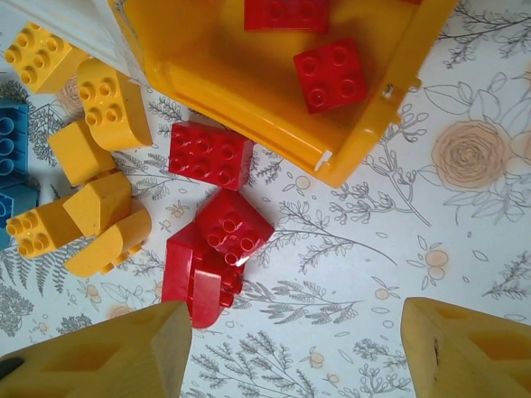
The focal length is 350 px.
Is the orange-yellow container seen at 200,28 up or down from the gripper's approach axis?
up
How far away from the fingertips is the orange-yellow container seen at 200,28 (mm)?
about 164 mm
